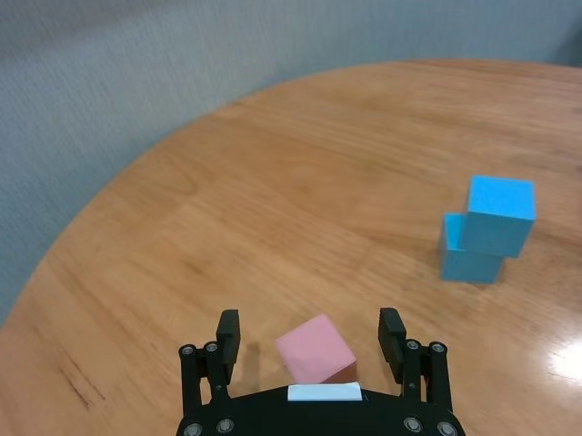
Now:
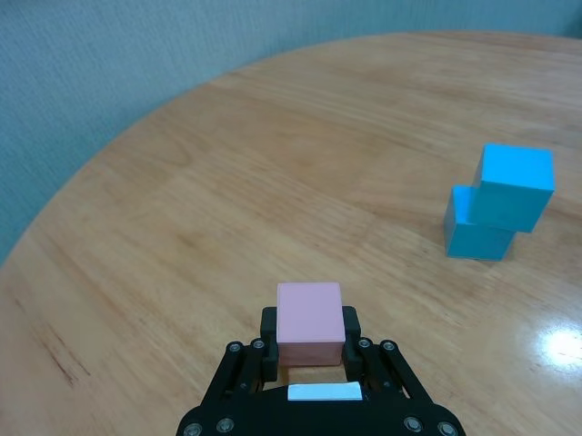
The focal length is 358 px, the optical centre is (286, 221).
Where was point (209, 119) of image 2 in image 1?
[214, 148]
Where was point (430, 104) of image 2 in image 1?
[424, 131]
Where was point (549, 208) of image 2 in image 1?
[538, 232]
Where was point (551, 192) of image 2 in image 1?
[533, 221]
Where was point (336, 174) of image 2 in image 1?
[336, 201]
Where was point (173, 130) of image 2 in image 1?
[180, 160]
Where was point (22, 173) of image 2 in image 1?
[37, 203]
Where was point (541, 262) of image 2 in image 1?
[531, 285]
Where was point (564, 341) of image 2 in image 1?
[553, 361]
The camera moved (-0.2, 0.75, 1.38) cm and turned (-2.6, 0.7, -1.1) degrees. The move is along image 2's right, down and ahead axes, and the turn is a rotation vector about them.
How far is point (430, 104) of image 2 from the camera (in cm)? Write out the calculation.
Match in image 1: (424, 131)
Lens distortion: small
Without the rotation = (424, 131) rotated by (2.6, -0.7, 1.1) degrees = (423, 117)
Disparity in y = 117 - 104 = 13 px
Pixels from centre = 117 - 221 = -104 px
Depth = (focal length × move down - pixels from centre × move ahead) / disparity = (358 × 0.75 - (-104) × 1.38) / 13 = (268.5 - (-143.52)) / 13 = 412.02 / 13 = 31.7 cm
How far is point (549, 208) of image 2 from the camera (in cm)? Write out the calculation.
Match in image 1: (538, 232)
Lens distortion: small
Without the rotation = (538, 232) rotated by (2.6, -0.7, 1.1) degrees = (531, 220)
Disparity in x = 531 - 549 = -18 px
Pixels from centre = 531 - 286 = 245 px
Depth = (focal length × move right - pixels from centre × move ahead) / disparity = (358 × (-0.2) - 245 × 1.38) / (-18) = (-71.6 - 338.1) / (-18) = -409.7 / (-18) = 22.8 cm
